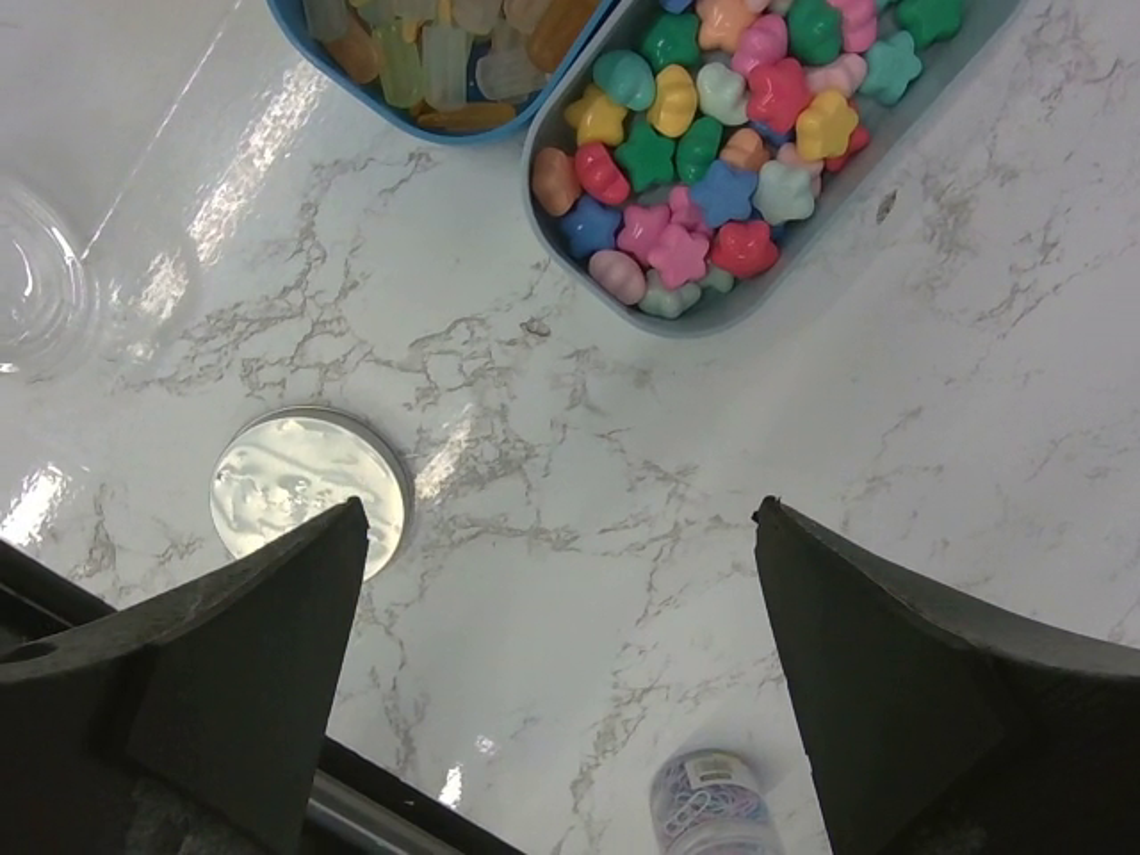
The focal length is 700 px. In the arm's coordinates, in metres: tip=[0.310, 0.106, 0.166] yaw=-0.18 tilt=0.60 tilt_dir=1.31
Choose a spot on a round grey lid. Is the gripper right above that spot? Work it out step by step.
Round grey lid: at (298, 462)
Spot straight below the gripper: (542, 380)
Gap right in the image ~ -0.104 m
Gap up in the image ~ -0.031 m
Image right, in the arm's axes = (cos(yaw), sin(yaw)) = (cos(-0.18), sin(-0.18)) = (0.984, -0.179)
Image up, in the arm's axes = (-sin(yaw), cos(yaw)) = (0.179, 0.984)
Move = gap right * image right + gap up * image up = -0.104 * (0.984, -0.179) + (-0.031) * (0.179, 0.984) = (-0.108, -0.012) m
Goal = tip + move = (0.310, 0.106) + (-0.108, -0.012) = (0.202, 0.094) m
Length of the move = sqrt((-0.108)**2 + (-0.012)**2) = 0.109 m
Lined up (within 0.02 m)? 0.109 >= 0.02, so no
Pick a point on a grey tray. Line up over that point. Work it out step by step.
Grey tray: at (944, 61)
Spot straight below the gripper: (542, 380)
Gap right in the image ~ 0.144 m
Gap up in the image ~ 0.119 m
Image right, in the arm's axes = (cos(yaw), sin(yaw)) = (cos(-0.18), sin(-0.18)) = (0.984, -0.179)
Image up, in the arm's axes = (-sin(yaw), cos(yaw)) = (0.179, 0.984)
Move = gap right * image right + gap up * image up = 0.144 * (0.984, -0.179) + 0.119 * (0.179, 0.984) = (0.163, 0.091) m
Goal = tip + move = (0.310, 0.106) + (0.163, 0.091) = (0.473, 0.197) m
Length of the move = sqrt(0.163**2 + 0.091**2) = 0.187 m
Lined up before the move (within 0.02 m)? 0.187 >= 0.02, so no
